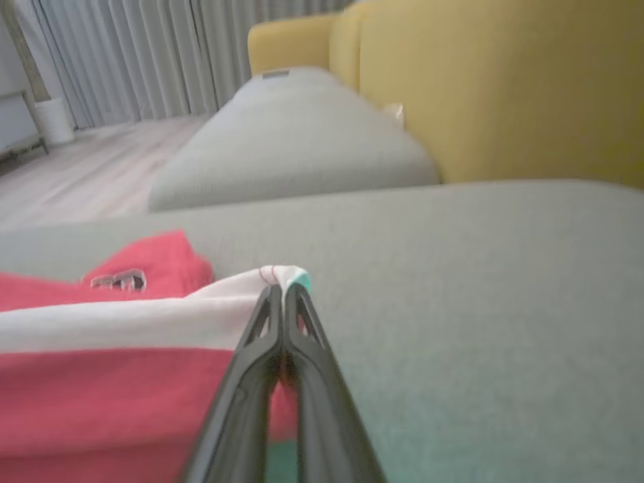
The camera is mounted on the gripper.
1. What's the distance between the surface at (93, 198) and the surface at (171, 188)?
Estimated: 126 cm.
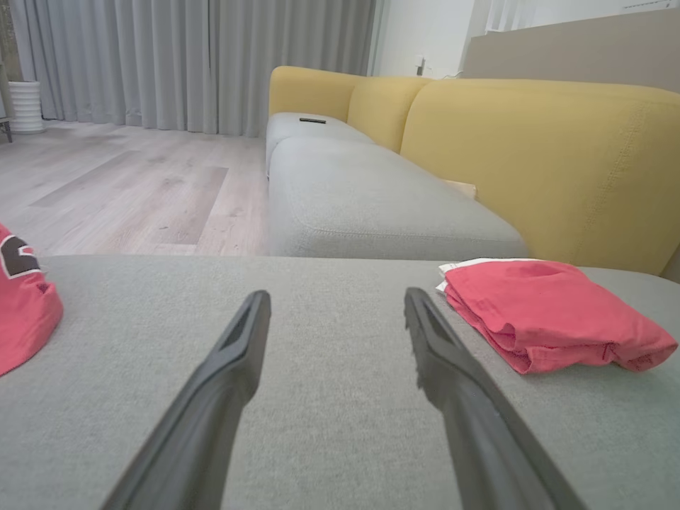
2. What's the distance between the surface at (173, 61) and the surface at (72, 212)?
Estimated: 245 cm.
